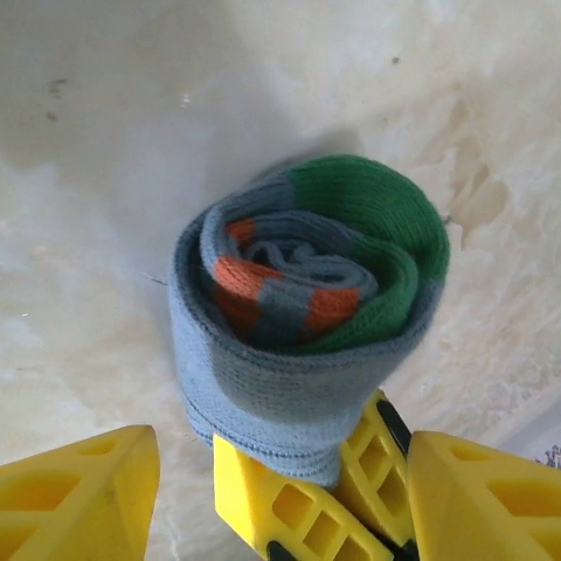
how much further does the gripper need to advance to be level with the blue-teal sock at column 288, row 351
=> Approx. 1.3 centimetres.
The blue-teal sock at column 288, row 351 — how much sideways and how much up or down to line up?
=> Right by 0.1 centimetres and up by 1.6 centimetres.
